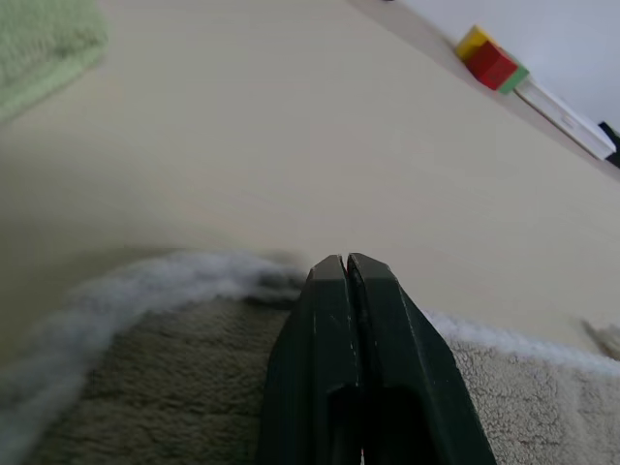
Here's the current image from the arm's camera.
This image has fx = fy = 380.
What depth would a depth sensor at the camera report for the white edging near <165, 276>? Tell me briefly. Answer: The camera is 3.2 inches from the white edging near <165, 276>.
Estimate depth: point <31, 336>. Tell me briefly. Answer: Estimated at 2.5 inches.
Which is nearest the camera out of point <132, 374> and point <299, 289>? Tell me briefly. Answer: Going with point <132, 374>.
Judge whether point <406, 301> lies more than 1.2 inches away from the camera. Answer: Yes
